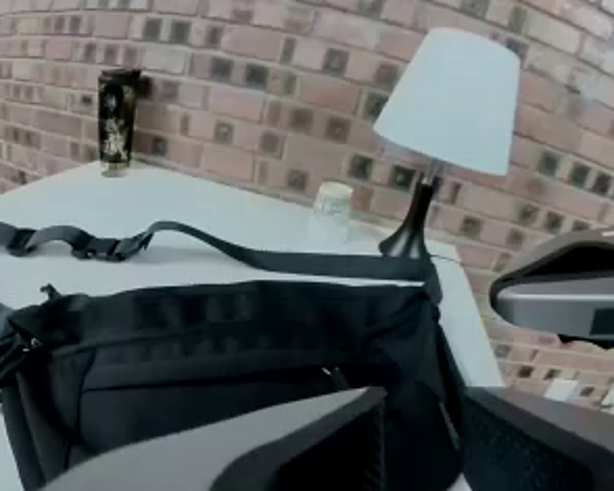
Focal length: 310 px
What's the depth to the point at (x=314, y=11)?
(A) 0.11m
(B) 0.50m
(C) 1.04m
(D) 0.24m
B
depth of the point at (x=326, y=308)
(A) 0.31m
(B) 0.54m
A
depth from camera for the point at (x=241, y=262)
(A) 0.72m
(B) 0.43m
B
